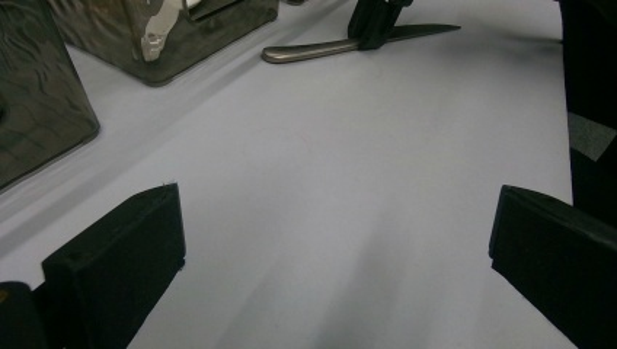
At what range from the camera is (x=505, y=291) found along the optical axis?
5.96 inches

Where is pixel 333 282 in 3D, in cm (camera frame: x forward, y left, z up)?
(14.2, -1.1, -4.9)

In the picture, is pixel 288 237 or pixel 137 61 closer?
pixel 288 237

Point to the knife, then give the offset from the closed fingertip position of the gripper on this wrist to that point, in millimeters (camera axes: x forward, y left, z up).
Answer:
(320, 48), offset (146, 0, 111)

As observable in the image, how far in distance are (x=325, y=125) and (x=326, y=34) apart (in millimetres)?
126

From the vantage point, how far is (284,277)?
14.0 centimetres

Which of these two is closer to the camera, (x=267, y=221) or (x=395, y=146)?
(x=267, y=221)

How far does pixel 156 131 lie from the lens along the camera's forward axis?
0.184 m

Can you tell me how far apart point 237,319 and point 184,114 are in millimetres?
128

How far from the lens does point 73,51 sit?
0.220m

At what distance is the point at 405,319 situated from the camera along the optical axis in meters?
0.136

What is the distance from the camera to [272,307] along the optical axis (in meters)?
0.131

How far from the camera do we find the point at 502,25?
36.2cm

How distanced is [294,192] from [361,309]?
0.067 metres

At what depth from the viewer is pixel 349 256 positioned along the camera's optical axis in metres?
0.151

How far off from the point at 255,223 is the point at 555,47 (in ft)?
1.272

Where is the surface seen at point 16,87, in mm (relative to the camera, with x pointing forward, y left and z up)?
(131, 122, 36)

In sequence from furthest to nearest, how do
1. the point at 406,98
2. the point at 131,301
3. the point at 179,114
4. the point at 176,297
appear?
the point at 406,98, the point at 179,114, the point at 176,297, the point at 131,301
